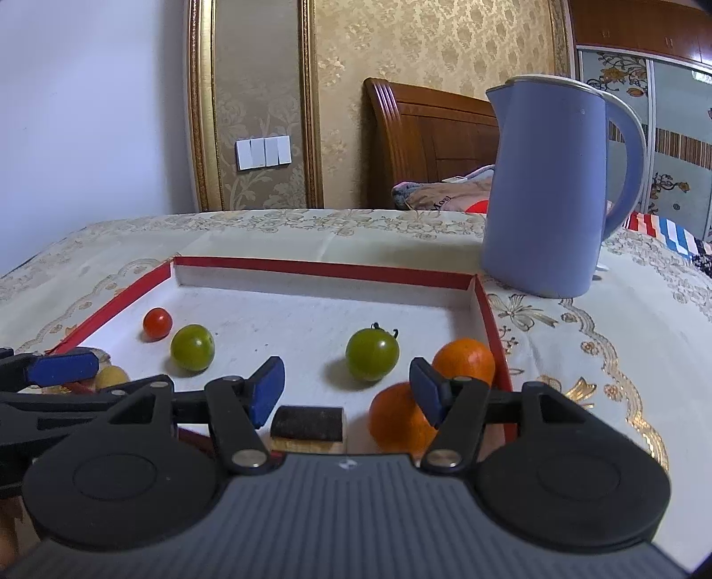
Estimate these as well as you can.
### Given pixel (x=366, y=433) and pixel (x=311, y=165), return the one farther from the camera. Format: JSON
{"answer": "pixel (x=311, y=165)"}

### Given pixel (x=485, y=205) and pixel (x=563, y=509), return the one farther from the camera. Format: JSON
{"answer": "pixel (x=485, y=205)"}

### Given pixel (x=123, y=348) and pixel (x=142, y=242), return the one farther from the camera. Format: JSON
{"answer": "pixel (x=142, y=242)"}

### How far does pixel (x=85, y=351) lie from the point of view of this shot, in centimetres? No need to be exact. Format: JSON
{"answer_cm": 17}

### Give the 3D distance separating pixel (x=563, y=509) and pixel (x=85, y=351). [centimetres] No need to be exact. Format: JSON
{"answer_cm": 25}

